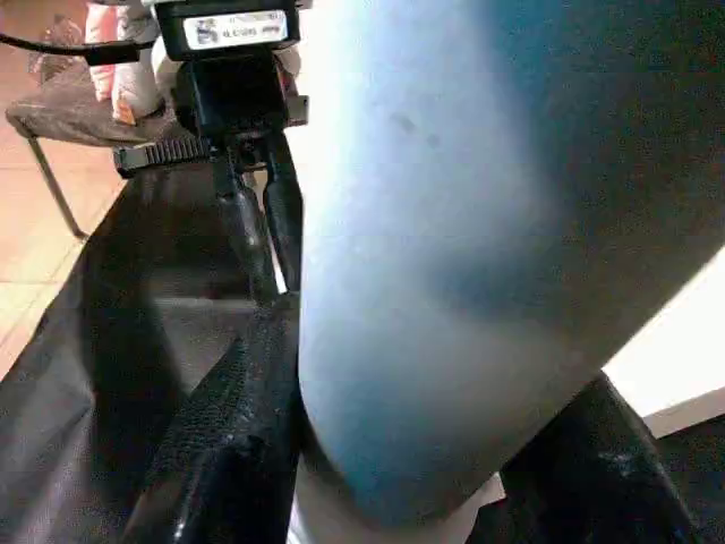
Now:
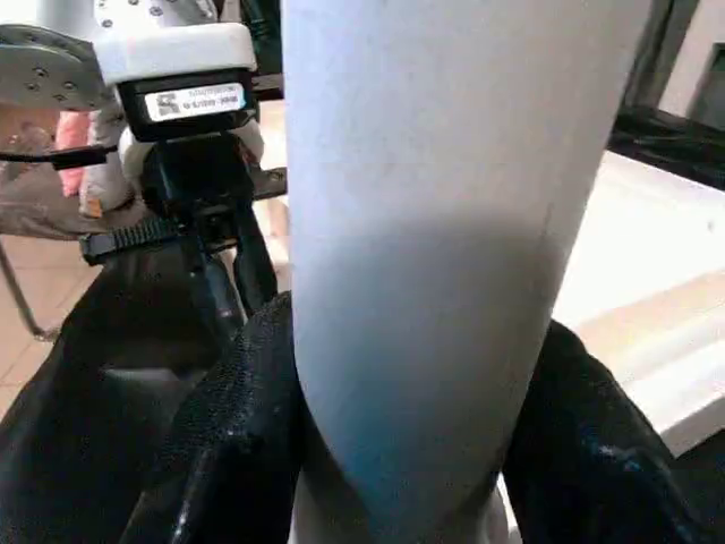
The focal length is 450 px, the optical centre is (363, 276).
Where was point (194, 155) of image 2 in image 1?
[219, 74]
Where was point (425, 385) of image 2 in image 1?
[417, 410]
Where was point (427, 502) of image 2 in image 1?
[410, 500]
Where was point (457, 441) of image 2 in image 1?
[445, 456]
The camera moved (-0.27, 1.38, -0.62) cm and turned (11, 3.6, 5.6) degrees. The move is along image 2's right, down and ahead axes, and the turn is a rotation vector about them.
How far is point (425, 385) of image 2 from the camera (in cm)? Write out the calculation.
Match in image 1: (417, 410)
Lens distortion: small
Without the rotation = (417, 410) rotated by (-11, -3.6, -5.6) degrees = (410, 504)
Parallax in y = 504 - 385 = 119 px
Pixels from centre = 504 - 276 = 228 px
Depth = (focal length × move down - pixels from centre × move ahead) / parallax = (450 × 1.38 - 228 × (-0.62)) / 119 = (621 - (-141.36)) / 119 = 762.36 / 119 = 6.4 cm
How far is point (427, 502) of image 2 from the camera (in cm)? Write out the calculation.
Match in image 1: (410, 500)
Lens distortion: small
Without the rotation = (410, 500) rotated by (-11, -3.6, -5.6) degrees = (414, 613)
Parallax in y = 613 - 502 = 111 px
Pixels from centre = 613 - 276 = 337 px
Depth = (focal length × move down - pixels from centre × move ahead) / parallax = (450 × 1.38 - 337 × (-0.62)) / 111 = (621 - (-208.94)) / 111 = 829.94 / 111 = 7.5 cm
